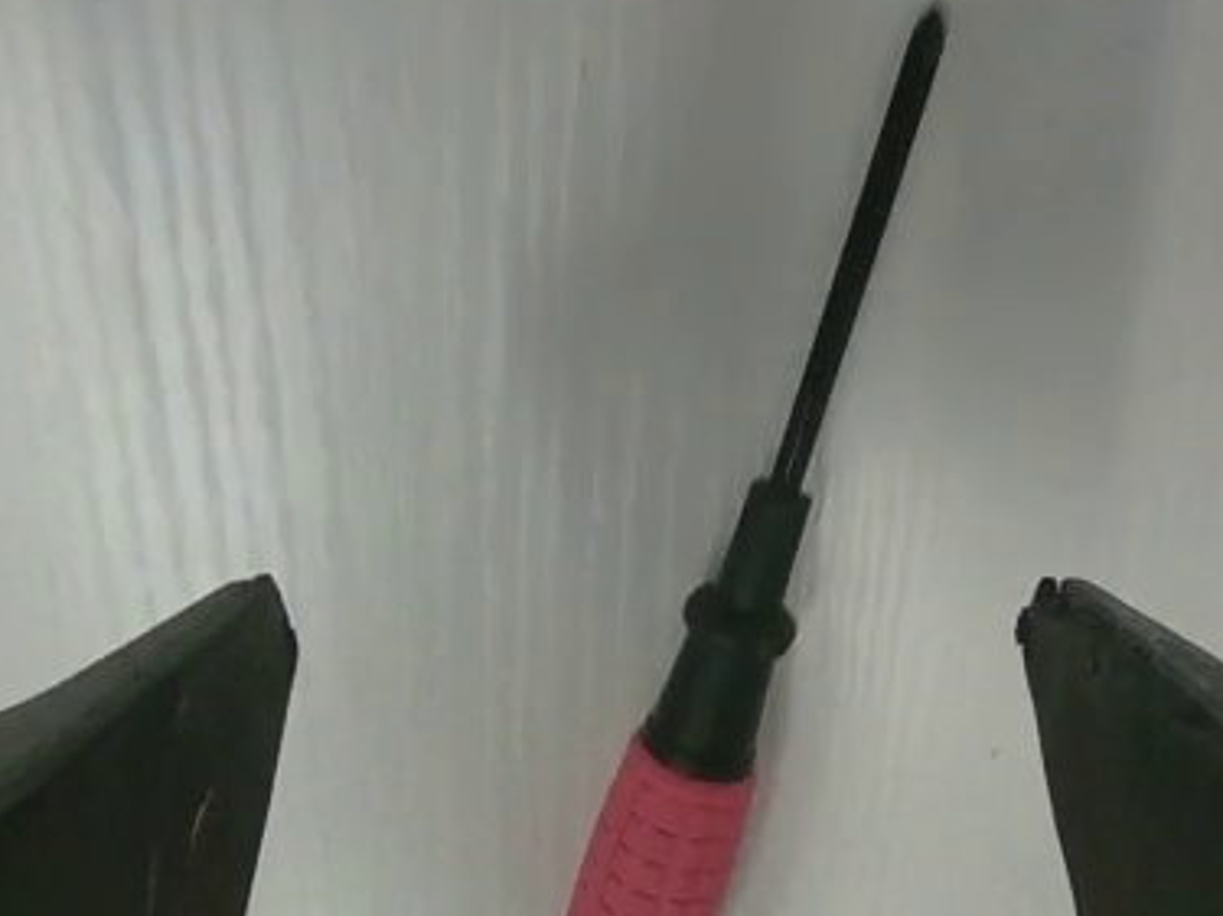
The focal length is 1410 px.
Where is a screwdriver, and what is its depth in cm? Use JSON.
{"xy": [653, 862], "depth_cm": 21.8}
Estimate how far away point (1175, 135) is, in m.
0.200
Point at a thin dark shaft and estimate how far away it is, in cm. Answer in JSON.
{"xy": [914, 86], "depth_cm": 19.7}
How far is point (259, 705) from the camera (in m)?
0.138
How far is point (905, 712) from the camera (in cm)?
22.9
